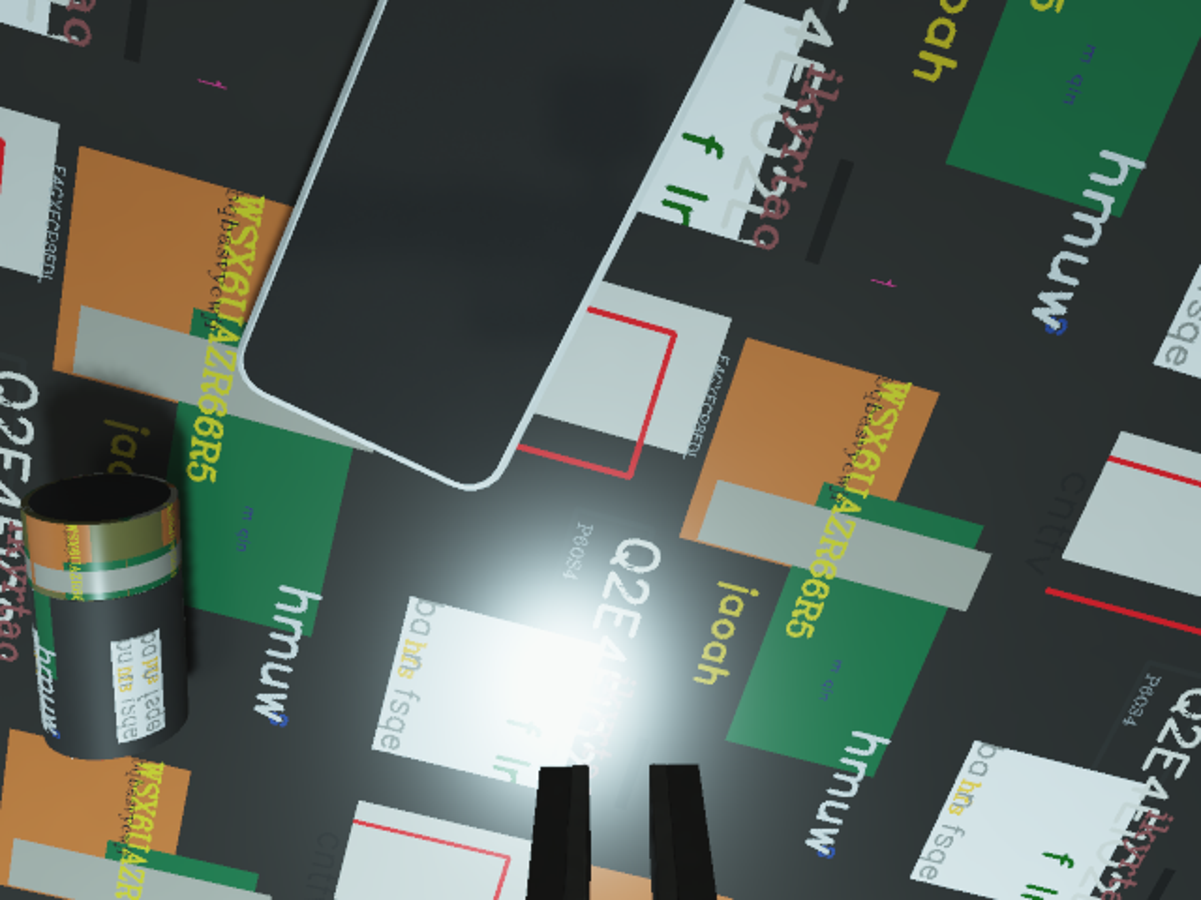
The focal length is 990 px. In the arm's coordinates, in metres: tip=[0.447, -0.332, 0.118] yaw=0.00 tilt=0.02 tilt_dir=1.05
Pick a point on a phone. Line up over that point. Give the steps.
Phone: at (470, 216)
Where the gripper would land: (608, 409)
Error right in the image ~ -0.030 m
Error up in the image ~ 0.048 m
Image right, in the arm's axes = (cos(yaw), sin(yaw)) = (cos(0.00), sin(0.00)) = (1.000, 0.000)
Image up, in the arm's axes = (-sin(yaw), cos(yaw)) = (0.000, 1.000)
Move = error right * image right + error up * image up = -0.030 * (1.000, 0.000) + 0.048 * (0.000, 1.000) = (-0.030, 0.048) m
Target = tip + move = (0.447, -0.332) + (-0.030, 0.048) = (0.417, -0.284) m
Length of the move = sqrt((-0.030)**2 + 0.048**2) = 0.057 m
Lined up already (within 0.02 m)? 0.057 >= 0.02, so no
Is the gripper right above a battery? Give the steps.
Battery: at (107, 612)
Where the gripper would land: (608, 409)
Error right in the image ~ -0.114 m
Error up in the image ~ -0.036 m
Image right, in the arm's axes = (cos(yaw), sin(yaw)) = (cos(0.00), sin(0.00)) = (1.000, 0.000)
Image up, in the arm's axes = (-sin(yaw), cos(yaw)) = (0.000, 1.000)
Move = error right * image right + error up * image up = -0.114 * (1.000, 0.000) + (-0.036) * (0.000, 1.000) = (-0.114, -0.036) m
Target = tip + move = (0.447, -0.332) + (-0.114, -0.036) = (0.333, -0.368) m
Length of the move = sqrt((-0.114)**2 + (-0.036)**2) = 0.120 m
Lined up (within 0.02 m)? 0.120 >= 0.02, so no
